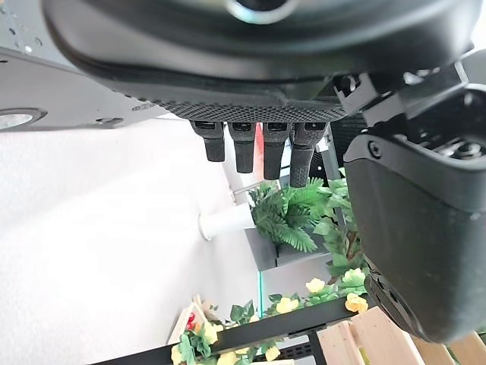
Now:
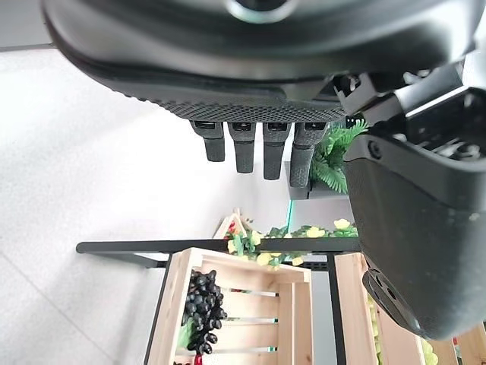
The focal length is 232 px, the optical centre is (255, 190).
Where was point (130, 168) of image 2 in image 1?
[41, 270]
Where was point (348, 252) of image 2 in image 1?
[332, 323]
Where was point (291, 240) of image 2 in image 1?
[260, 323]
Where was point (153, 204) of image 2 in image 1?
[75, 314]
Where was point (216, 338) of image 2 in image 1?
out of view
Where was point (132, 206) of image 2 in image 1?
[42, 323]
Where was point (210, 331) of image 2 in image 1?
out of view
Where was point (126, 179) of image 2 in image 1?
[34, 286]
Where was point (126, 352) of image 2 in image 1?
out of view
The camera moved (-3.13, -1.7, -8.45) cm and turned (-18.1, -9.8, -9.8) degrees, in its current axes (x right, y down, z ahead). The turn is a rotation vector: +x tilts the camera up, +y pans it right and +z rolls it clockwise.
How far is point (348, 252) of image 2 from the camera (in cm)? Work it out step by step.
Match in image 1: (332, 323)
Lens distortion: small
Without the rotation = (332, 323) rotated by (18.1, 9.8, 9.8) degrees = (349, 256)
Shift in y = 256 − 252 = 4 px, too small to triangulate
Estimated depth ≈ 46.3 cm
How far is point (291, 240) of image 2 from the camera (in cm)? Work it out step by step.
Match in image 1: (260, 323)
Lens distortion: small
Without the rotation = (260, 323) rotated by (18.1, 9.8, 9.8) degrees = (283, 241)
Shift in x = 283 − 291 = -8 px, too small to triangulate
Estimated depth ≈ 51.5 cm
